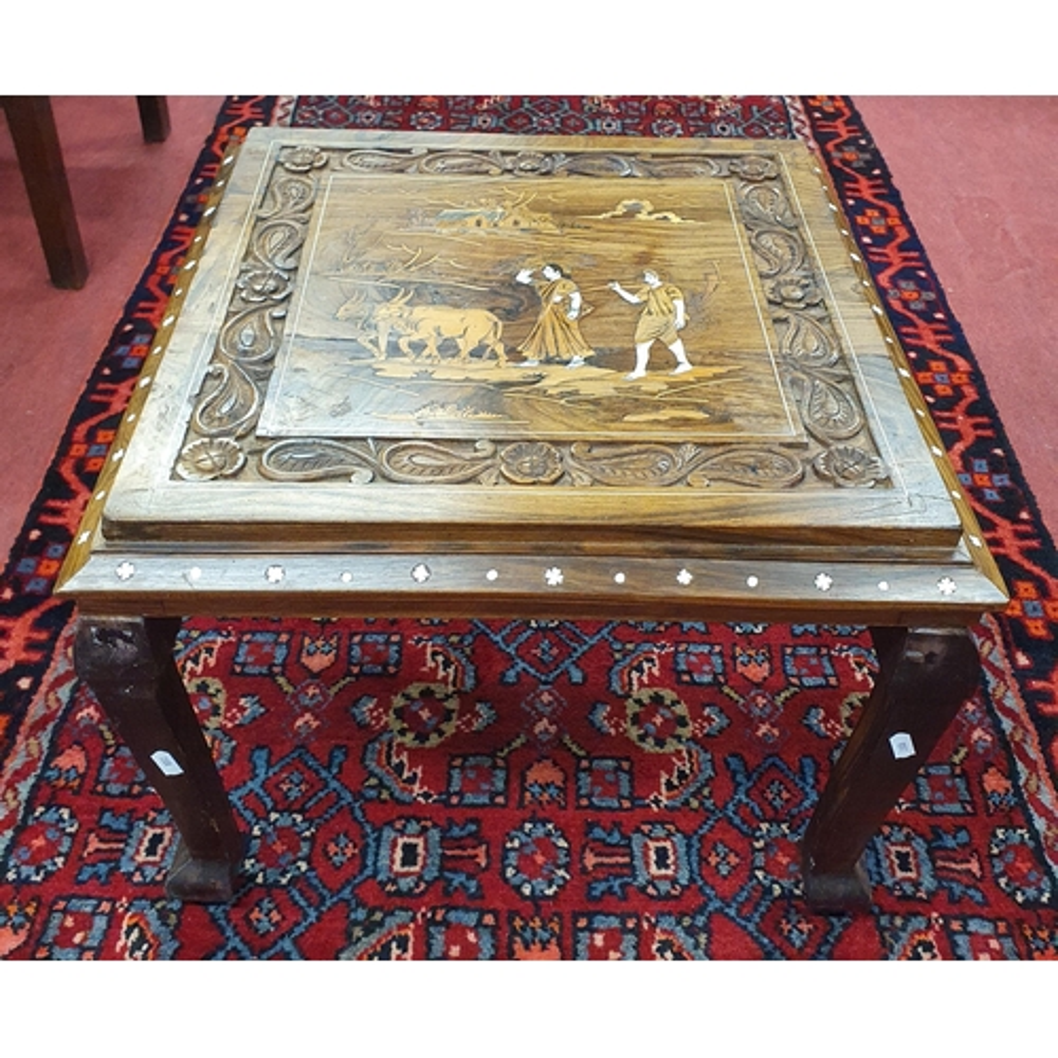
Side to side, the width of the carved wooden table at (530, 434) is about 59.0 centimeters.
